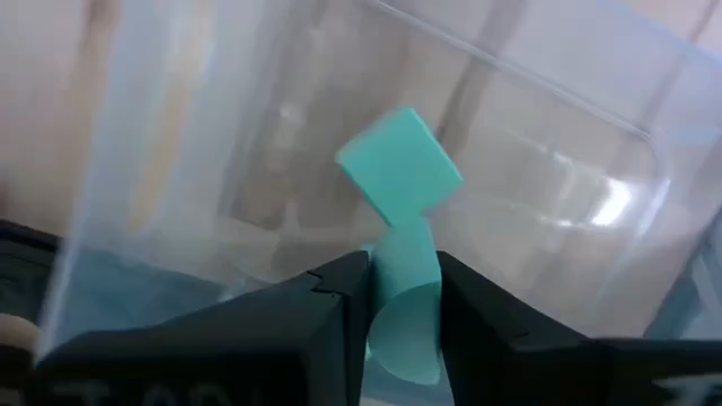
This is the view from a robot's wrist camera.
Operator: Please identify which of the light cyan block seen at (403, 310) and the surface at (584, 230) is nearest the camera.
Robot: The light cyan block seen at (403, 310).
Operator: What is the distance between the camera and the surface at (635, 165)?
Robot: About 17.1 cm.
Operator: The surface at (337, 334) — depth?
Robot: About 6.1 cm.
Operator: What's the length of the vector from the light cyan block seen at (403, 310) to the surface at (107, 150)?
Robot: About 13.6 cm.
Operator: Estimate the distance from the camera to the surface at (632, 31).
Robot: About 15.7 cm.
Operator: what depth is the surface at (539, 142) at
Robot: About 16.3 cm.
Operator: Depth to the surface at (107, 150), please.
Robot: About 14.6 cm.
